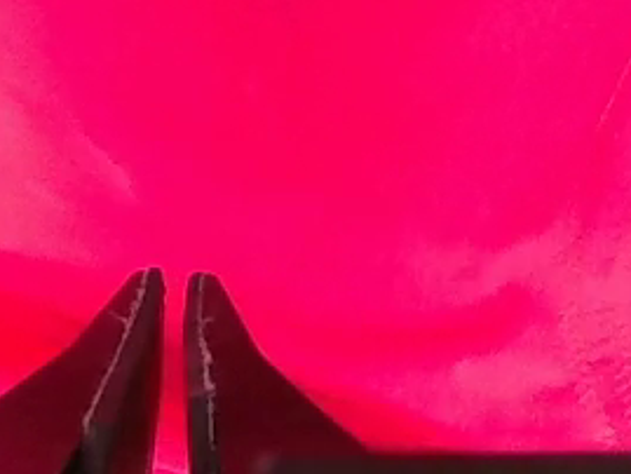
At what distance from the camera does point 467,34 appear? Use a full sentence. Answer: From the viewpoint of this photo, point 467,34 is 15.7cm away.
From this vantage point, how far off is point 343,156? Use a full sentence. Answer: Point 343,156 sits 17.3cm from the camera.
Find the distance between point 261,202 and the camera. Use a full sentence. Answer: The depth at point 261,202 is 18.1cm.
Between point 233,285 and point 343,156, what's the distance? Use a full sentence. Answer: From point 233,285 to point 343,156 it is 4.0cm.
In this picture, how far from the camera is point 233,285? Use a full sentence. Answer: Relative to the camera, point 233,285 sits at a depth of 19.5cm.
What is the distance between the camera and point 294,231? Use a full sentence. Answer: The camera sees point 294,231 at a depth of 18.5cm.
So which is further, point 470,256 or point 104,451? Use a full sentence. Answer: When point 470,256 and point 104,451 are compared by camera distance, the farther is point 470,256.
